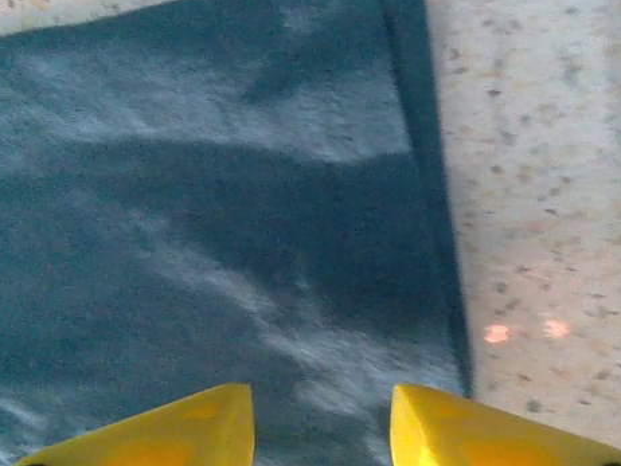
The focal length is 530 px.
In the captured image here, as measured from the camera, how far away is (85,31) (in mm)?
115

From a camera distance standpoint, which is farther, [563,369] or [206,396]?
[563,369]

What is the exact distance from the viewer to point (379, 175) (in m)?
0.11

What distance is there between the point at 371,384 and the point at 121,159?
0.08 meters

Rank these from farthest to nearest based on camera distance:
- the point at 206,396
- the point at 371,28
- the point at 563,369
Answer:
the point at 563,369 > the point at 371,28 > the point at 206,396

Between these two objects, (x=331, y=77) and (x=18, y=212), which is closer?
(x=331, y=77)

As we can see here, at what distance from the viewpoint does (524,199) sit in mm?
116

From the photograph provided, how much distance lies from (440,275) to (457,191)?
20 mm

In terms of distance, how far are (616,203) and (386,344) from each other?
61 mm

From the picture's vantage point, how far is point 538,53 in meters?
0.11

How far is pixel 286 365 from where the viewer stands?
13.5cm

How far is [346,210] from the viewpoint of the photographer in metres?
0.12

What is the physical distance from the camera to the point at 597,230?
11.6 centimetres

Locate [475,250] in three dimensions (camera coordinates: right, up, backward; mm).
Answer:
(38, -4, -121)

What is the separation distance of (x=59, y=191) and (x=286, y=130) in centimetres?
5.9

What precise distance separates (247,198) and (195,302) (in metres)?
0.03

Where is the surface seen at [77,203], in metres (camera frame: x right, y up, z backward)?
(-0.057, 0.007, -0.128)

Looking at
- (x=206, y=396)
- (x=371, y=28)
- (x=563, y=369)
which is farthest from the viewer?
(x=563, y=369)

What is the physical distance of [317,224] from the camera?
0.12m

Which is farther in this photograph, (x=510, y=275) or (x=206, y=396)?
(x=510, y=275)

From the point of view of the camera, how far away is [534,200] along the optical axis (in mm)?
116

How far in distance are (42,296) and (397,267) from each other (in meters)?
0.09

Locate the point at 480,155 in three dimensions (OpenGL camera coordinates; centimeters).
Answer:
(3.7, 1.7, -11.4)
